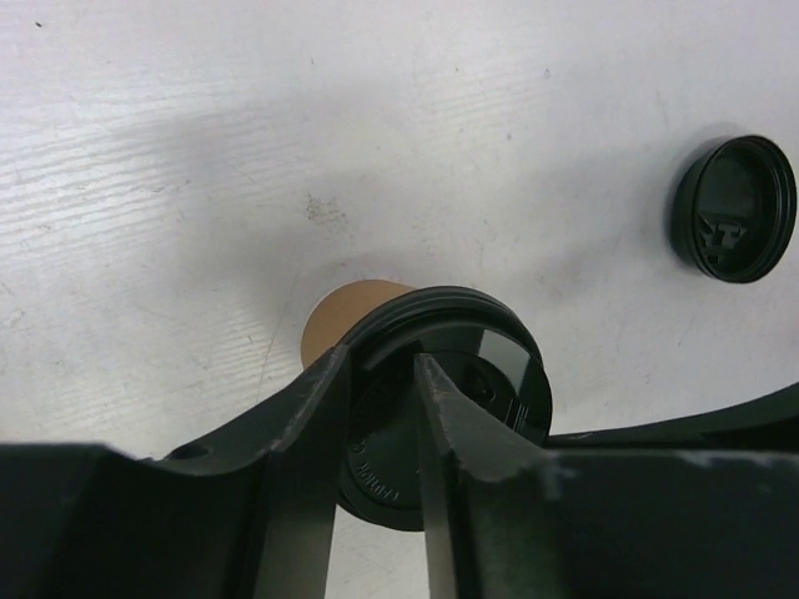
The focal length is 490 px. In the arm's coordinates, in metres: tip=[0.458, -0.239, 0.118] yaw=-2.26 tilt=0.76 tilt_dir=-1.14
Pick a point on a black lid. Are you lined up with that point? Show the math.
Black lid: at (733, 217)
Going straight down, the gripper lands at: (379, 360)
Offset right in the picture: about 0.275 m
Offset up in the picture: about 0.037 m
Picture right, in the arm's axes = (cos(yaw), sin(yaw)) = (cos(-2.26), sin(-2.26)) = (-0.636, -0.772)
Picture up, in the arm's axes = (-sin(yaw), cos(yaw)) = (0.772, -0.636)
Move = offset right * picture right + offset up * picture up = 0.275 * (-0.636, -0.772) + 0.037 * (0.772, -0.636) = (-0.146, -0.236) m
Target = tip + move = (0.458, -0.239) + (-0.146, -0.236) = (0.312, -0.475) m
Length of the move = sqrt((-0.146)^2 + (-0.236)^2) = 0.278 m
Lined up (within 0.02 m)? 0.278 >= 0.02, so no
